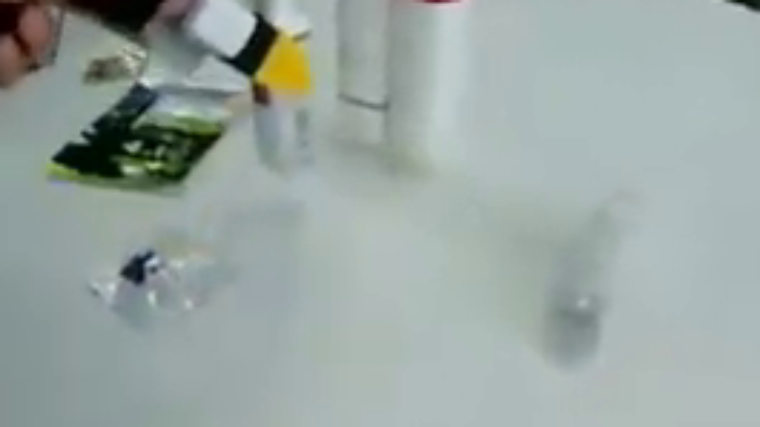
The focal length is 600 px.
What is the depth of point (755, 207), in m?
0.388
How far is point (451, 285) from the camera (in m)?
0.314
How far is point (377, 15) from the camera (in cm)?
36.3
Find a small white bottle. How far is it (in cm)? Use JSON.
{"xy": [428, 15], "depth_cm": 33.4}
